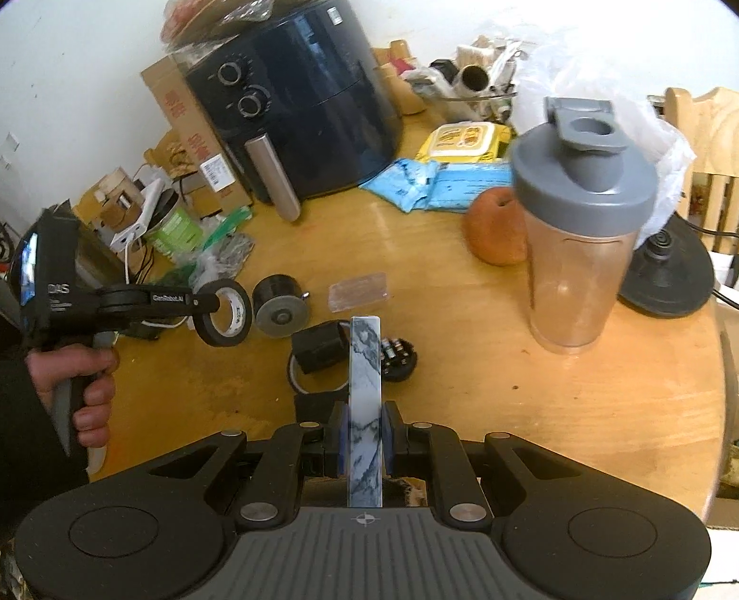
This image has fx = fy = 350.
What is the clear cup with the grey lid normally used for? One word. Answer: Drinking
Is the point at <571, 358> farther from the camera than the point at <288, 361>, or is it the other way around? Answer: point at <288, 361>
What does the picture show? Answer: A cluttered wooden table with an air fryer, a shaker bottle, a round fruit, wipes packs, rolls of tape and black plugs, with a gripper and a marbled slab in front.
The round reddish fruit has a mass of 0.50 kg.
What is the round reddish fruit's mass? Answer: The round reddish fruit has a mass of 0.50 kg.
From where the camera stands, is the point at <457, 29> or the marbled slab seen at <366, 403> closer? Answer: marbled slab seen at <366, 403>
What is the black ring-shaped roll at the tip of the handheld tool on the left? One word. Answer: Tape
